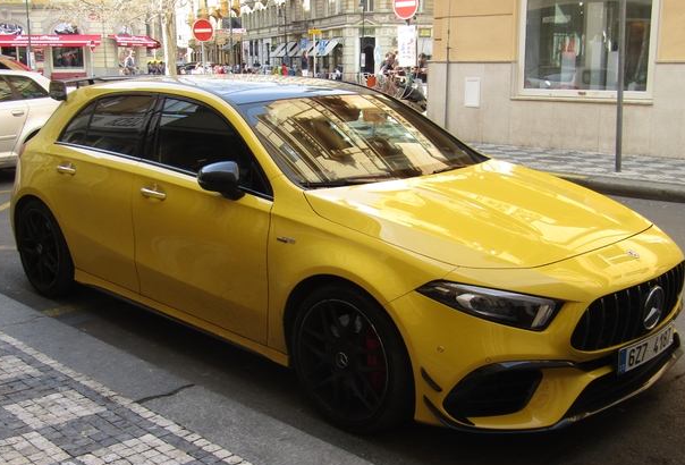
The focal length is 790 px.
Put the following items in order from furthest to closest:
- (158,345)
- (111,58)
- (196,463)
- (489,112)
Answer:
(111,58) > (489,112) > (158,345) > (196,463)

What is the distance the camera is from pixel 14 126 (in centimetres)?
1142

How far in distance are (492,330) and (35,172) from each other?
3.75m

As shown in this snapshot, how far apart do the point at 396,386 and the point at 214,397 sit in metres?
1.03

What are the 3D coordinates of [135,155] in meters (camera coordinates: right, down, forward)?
(-1.25, -0.46, 4.79)

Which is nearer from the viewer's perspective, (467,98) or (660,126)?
(660,126)

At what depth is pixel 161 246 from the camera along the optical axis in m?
4.47

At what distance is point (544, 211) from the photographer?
12.3ft

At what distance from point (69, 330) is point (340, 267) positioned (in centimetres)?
230

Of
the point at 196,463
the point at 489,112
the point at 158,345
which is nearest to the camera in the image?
the point at 196,463

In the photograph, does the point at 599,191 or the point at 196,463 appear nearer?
the point at 196,463

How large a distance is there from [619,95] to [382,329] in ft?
28.5

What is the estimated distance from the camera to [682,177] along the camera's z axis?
10735 millimetres

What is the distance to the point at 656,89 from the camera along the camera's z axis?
1286 cm

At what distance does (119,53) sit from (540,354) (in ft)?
223

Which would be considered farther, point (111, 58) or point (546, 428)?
point (111, 58)

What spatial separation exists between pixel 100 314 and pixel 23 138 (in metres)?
7.03

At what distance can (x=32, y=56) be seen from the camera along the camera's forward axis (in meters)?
54.1

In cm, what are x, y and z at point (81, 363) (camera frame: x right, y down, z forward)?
(-144, 72, 436)

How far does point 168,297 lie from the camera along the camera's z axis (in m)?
4.53

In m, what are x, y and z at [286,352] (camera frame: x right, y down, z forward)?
(-0.27, 0.59, 3.88)

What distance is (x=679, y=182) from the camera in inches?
406

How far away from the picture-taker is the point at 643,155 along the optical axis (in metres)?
13.1
